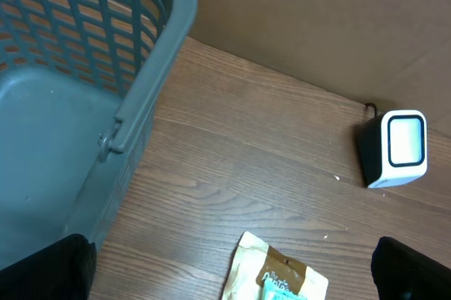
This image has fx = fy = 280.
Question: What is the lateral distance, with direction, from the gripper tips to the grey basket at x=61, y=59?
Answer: 9.0 inches left

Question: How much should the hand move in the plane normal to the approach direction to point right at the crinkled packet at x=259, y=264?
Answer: 1.9 inches right, then 10.2 inches down

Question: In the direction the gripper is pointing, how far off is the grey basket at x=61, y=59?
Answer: 13.1 inches

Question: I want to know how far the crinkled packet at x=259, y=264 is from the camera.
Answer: 16.4 inches

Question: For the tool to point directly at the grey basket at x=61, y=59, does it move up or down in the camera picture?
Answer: up

